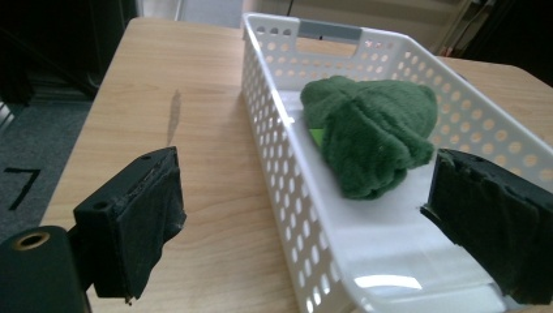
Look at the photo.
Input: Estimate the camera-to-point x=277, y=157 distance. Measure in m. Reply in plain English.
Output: It's about 0.199 metres away.
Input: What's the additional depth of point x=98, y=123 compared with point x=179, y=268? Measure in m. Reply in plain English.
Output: Point x=98, y=123 sits 0.073 metres further back.
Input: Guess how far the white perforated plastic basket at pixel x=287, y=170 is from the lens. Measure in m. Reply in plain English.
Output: About 0.179 metres from the camera.
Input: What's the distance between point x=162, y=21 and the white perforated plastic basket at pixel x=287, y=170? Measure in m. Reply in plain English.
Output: It comes to 0.374 metres.
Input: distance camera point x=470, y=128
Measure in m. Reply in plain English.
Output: The depth is 0.268 metres.
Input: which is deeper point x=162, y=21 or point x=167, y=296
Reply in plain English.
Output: Point x=162, y=21 is further away.
